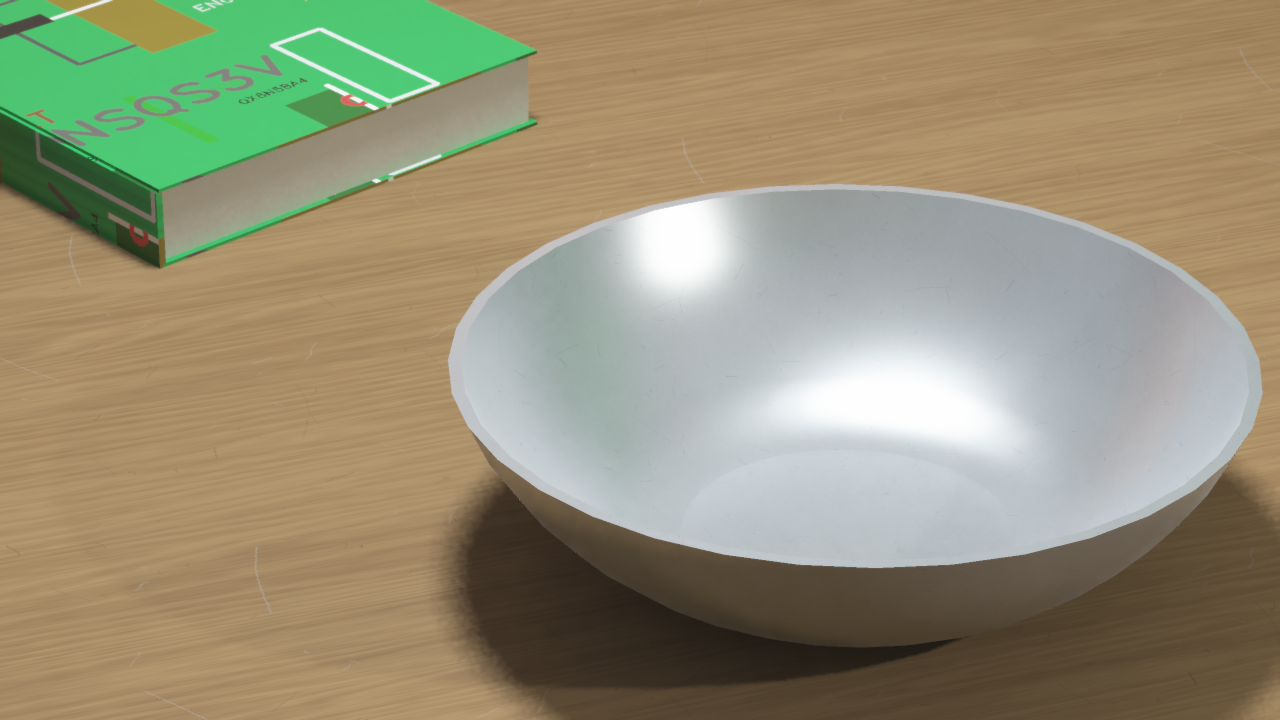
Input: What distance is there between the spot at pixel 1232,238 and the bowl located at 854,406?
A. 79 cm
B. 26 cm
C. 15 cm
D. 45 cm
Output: C
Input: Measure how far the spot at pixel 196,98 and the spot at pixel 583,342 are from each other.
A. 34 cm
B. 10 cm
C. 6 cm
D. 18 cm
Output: D
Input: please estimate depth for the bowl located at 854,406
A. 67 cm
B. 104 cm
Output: B
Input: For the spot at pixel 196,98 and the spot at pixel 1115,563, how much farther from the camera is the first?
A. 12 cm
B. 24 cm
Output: B
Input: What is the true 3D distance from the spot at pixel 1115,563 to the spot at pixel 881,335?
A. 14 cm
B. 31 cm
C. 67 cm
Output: A
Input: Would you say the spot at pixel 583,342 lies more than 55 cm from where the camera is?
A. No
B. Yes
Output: B
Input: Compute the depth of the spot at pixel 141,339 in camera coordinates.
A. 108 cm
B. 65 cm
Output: A
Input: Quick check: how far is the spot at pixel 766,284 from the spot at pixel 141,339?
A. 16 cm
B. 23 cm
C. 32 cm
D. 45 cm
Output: A
